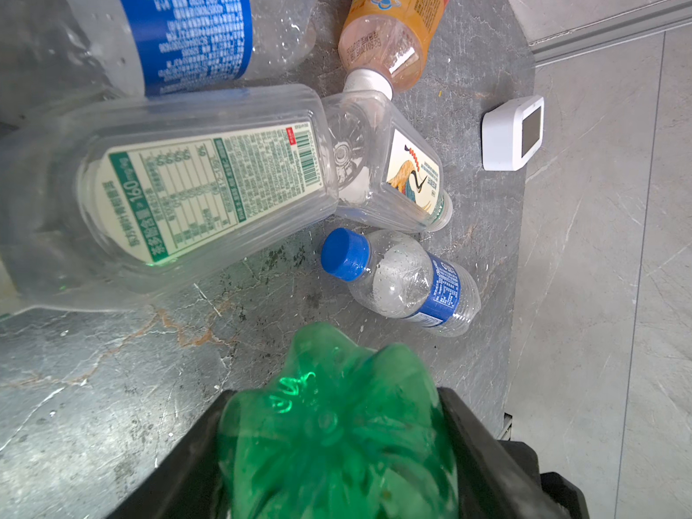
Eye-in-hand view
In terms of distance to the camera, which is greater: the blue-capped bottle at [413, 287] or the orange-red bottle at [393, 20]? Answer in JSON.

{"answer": "blue-capped bottle"}

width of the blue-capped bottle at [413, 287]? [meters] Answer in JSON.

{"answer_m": 0.05}

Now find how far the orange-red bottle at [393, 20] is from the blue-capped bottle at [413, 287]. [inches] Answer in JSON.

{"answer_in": 6}

